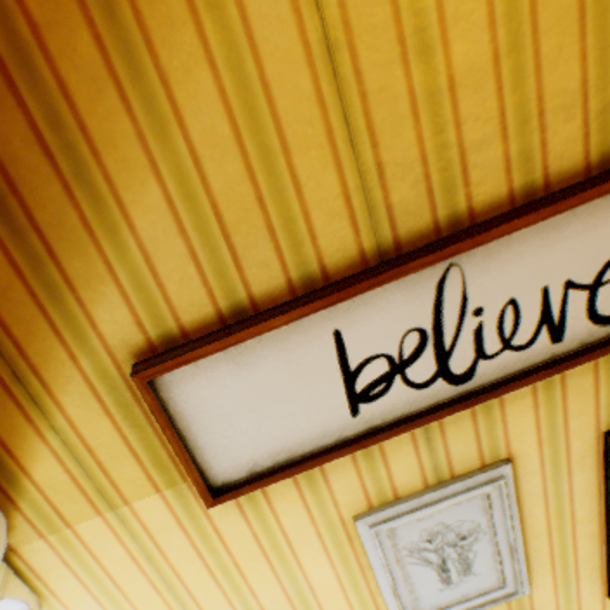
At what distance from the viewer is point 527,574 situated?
1.72m

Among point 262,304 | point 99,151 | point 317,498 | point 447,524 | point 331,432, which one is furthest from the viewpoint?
point 447,524

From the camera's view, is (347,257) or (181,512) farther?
(181,512)

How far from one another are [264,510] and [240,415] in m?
0.34

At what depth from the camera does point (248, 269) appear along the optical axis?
115 cm

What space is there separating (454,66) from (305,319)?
1.75 feet

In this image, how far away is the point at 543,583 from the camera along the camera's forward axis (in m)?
1.79

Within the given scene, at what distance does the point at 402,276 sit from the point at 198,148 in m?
0.47

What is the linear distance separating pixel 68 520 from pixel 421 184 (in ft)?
3.70

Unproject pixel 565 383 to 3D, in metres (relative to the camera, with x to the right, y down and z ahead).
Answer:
(0.65, 0.21, 1.47)

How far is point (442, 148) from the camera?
1.15 m

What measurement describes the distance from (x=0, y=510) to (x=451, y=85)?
4.40 ft

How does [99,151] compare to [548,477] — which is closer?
[99,151]

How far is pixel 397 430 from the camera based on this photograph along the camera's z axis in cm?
133

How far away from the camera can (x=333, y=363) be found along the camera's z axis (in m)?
1.25

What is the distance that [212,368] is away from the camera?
1.18 meters

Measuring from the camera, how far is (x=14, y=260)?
103 centimetres

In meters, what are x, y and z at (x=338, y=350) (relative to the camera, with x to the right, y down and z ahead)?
(0.07, 0.11, 1.24)

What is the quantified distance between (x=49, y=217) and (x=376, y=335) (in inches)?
27.9

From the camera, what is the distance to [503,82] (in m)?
1.14

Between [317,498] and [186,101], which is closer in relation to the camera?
[186,101]

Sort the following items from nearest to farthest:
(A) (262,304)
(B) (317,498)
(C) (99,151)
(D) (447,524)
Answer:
(C) (99,151) → (A) (262,304) → (B) (317,498) → (D) (447,524)

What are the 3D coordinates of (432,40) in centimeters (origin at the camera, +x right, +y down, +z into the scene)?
(22, -45, 108)
